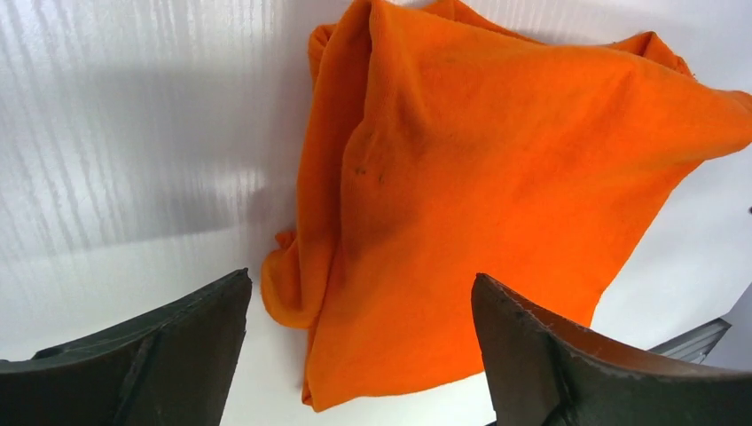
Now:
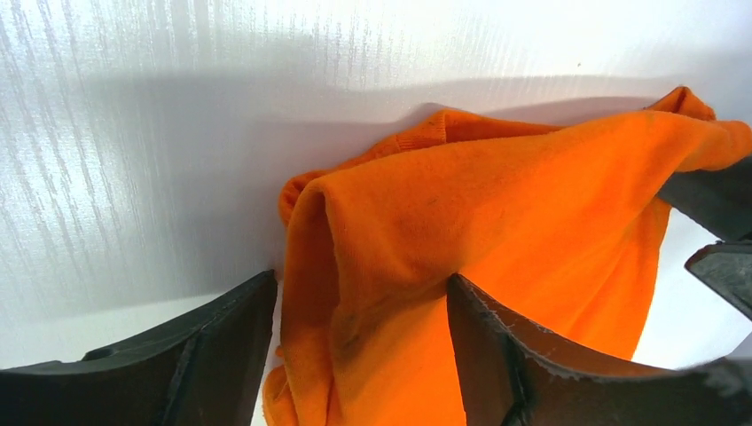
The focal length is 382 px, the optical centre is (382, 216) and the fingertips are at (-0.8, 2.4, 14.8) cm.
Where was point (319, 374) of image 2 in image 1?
[326, 228]
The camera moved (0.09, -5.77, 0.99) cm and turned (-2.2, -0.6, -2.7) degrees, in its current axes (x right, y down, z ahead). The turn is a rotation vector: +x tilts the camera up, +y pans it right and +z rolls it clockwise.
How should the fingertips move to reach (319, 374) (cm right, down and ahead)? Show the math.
In image 1: (326, 228)
Lens distortion: small
With the camera's turn undone = (326, 228) rotated by (2.2, 0.6, 2.7) degrees = (330, 211)
Shift in y = 211 - 374 = -163 px
Pixels from centre = 211 - 216 = -5 px
Depth = (focal length * move down - pixels from centre * move ahead) / shift = (382 * (-5.77) - (-5) * 0.99) / (-163) = (-2204.14 - (-4.95)) / (-163) = -2199.19 / (-163) = 13.5 cm
Right of the camera = (x - centre x) * depth / focal length = (319 - 382) * 13.5 / 382 = -2.2 cm
Down from the camera = (y - centre y) * depth / focal length = (374 - 216) * 13.5 / 382 = 5.6 cm
From the fingertips = (right, down, depth) - fingertips = (-2.2, 5.6, 13.5) - (-0.8, 2.4, 14.8) = (-1.4, 3.2, -1.3) cm
Would the fingertips close on that exact spot? maybe
